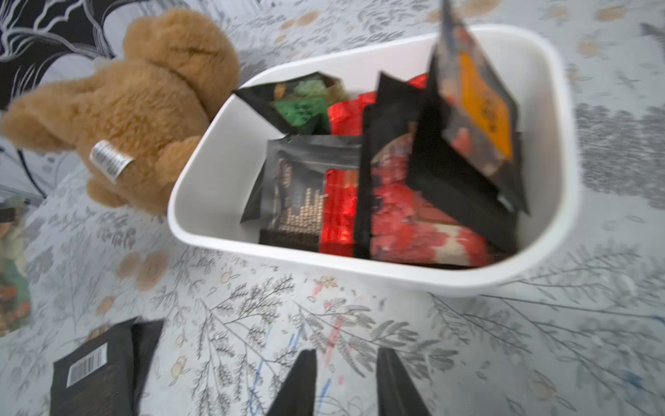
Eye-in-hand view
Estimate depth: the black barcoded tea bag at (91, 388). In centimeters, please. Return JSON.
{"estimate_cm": 21.2}
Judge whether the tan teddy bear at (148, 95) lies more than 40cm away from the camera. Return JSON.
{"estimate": false}
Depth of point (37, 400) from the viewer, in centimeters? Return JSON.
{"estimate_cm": 24.0}
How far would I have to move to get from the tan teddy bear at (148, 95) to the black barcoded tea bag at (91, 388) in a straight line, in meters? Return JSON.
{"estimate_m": 0.227}
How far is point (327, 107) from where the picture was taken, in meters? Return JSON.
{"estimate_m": 0.216}
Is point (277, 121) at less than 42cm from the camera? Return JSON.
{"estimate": true}
